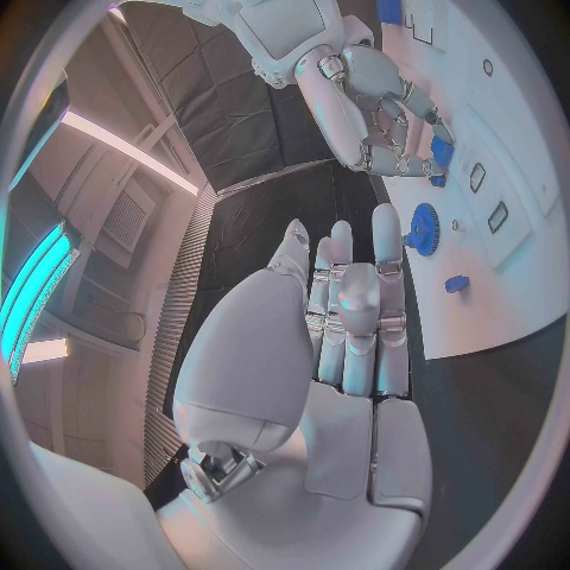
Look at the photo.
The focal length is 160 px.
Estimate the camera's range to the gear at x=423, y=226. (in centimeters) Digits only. 16
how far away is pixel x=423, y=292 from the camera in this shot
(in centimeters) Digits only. 21
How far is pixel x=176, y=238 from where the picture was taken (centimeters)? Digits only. 157
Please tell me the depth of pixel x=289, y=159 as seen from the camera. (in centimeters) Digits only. 113
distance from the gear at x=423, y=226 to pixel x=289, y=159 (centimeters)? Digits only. 122
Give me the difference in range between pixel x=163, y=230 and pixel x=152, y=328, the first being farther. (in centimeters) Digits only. 44
